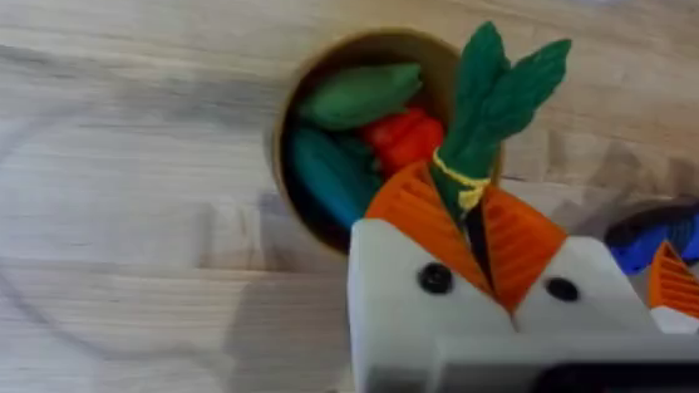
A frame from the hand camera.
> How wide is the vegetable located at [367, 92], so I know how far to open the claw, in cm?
Around 3.4 cm across.
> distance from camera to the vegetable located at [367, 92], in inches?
Close to 10.7 in.
